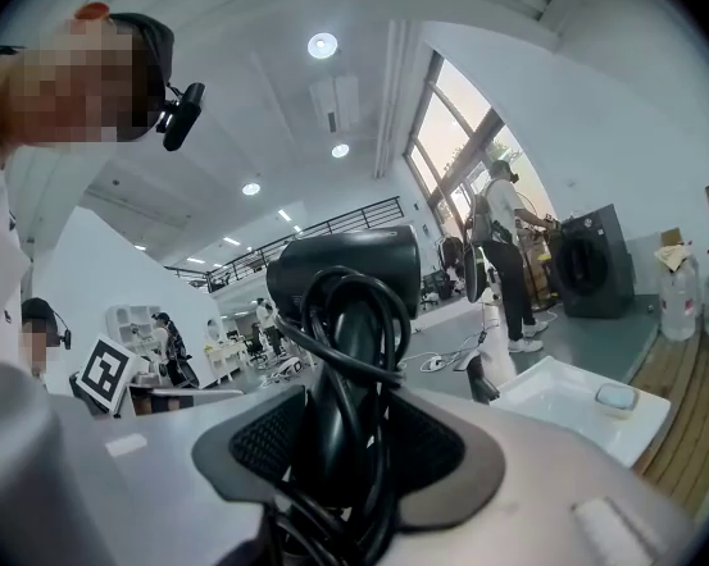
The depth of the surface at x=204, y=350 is 11.4 feet.
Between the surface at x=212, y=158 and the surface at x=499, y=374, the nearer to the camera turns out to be the surface at x=499, y=374.
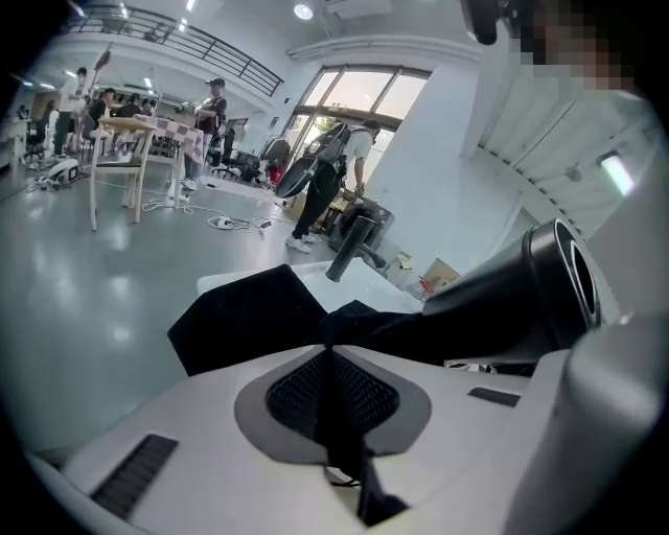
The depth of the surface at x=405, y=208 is 7.9 feet.
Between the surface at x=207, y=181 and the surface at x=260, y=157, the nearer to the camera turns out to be the surface at x=207, y=181.
